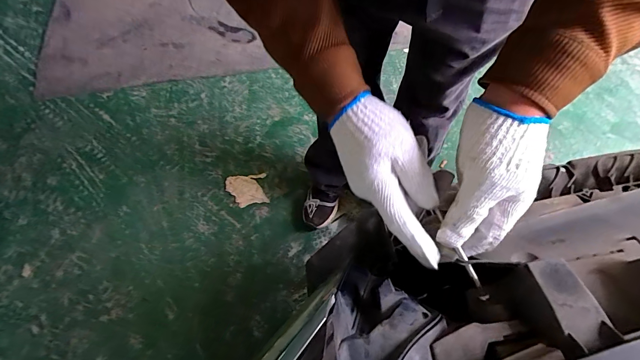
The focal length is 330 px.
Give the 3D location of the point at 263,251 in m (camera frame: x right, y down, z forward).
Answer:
(-0.175, 0.221, 1.023)

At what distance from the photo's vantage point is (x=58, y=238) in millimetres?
1044

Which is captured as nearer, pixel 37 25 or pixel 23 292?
pixel 23 292

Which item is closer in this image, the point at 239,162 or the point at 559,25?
the point at 559,25

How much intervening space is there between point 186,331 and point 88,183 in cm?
61.5

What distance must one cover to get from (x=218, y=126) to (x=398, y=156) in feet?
3.418

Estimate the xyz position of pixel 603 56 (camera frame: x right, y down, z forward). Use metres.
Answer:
(0.218, -0.095, 0.254)

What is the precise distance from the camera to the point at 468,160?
282 mm

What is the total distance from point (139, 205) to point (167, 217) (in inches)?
4.26

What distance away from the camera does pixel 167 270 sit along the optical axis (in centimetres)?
97.8

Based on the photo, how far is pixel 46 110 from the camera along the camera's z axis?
49.31 inches

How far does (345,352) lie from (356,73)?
0.255 meters

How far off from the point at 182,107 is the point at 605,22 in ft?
4.166

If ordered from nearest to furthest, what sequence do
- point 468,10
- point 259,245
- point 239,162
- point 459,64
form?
point 468,10 < point 459,64 < point 259,245 < point 239,162

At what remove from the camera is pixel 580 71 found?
0.841ft

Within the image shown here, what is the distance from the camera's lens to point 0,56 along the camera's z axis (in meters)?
1.304

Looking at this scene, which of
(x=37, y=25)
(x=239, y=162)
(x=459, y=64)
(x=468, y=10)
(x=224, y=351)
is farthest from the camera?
(x=37, y=25)

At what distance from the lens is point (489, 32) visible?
0.523 m

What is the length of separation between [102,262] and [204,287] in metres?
0.331

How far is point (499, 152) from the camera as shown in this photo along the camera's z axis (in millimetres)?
267

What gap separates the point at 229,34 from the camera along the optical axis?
4.611ft

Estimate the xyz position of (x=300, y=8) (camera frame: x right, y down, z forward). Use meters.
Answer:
(-0.020, -0.172, 0.330)

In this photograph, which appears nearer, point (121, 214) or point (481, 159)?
point (481, 159)
